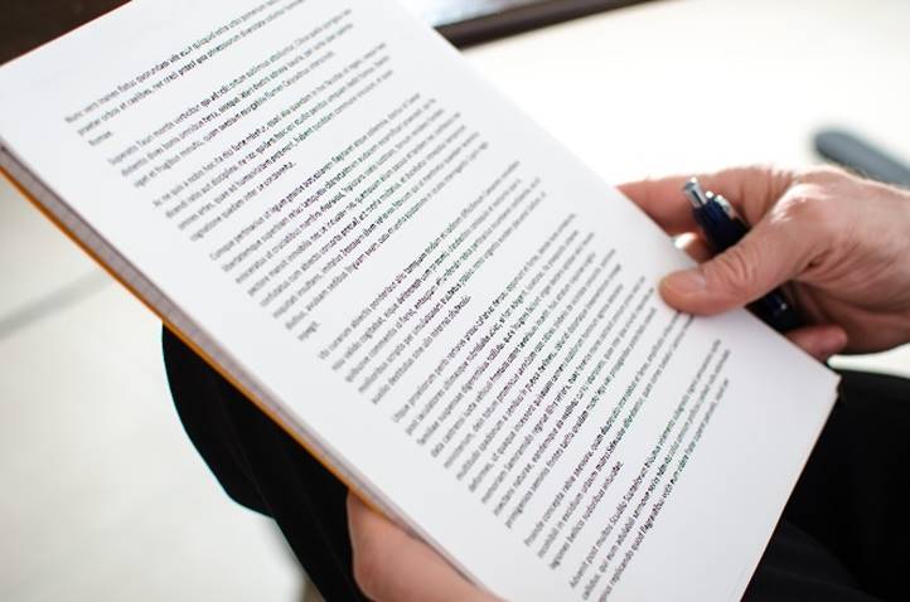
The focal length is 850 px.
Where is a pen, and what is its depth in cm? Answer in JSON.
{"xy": [729, 236], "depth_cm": 40.4}
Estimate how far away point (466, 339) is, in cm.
30.5
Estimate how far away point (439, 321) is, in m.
0.303
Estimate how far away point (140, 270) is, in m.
0.265
